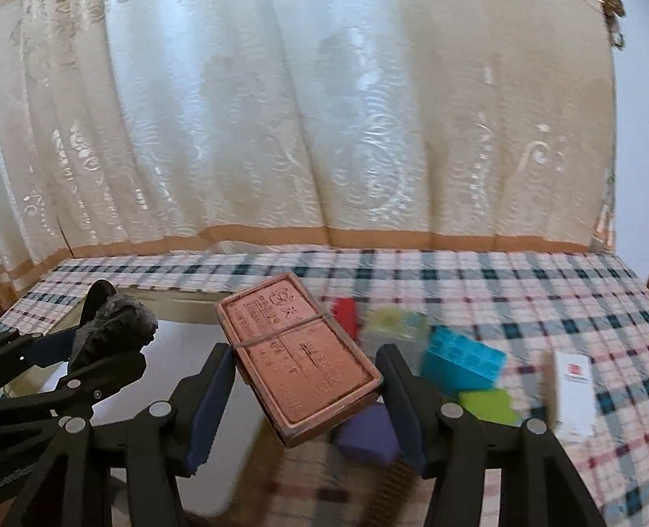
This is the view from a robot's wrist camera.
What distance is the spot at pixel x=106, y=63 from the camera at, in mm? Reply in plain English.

300 millimeters.

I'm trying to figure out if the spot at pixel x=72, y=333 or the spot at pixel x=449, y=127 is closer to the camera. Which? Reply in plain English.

Looks like the spot at pixel x=72, y=333.

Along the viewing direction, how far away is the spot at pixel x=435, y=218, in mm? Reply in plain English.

That's 404 millimeters.

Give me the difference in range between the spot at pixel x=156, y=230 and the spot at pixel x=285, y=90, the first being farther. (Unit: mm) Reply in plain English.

My estimate is 143 millimeters.

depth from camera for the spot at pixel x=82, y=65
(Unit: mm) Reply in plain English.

296 millimeters.

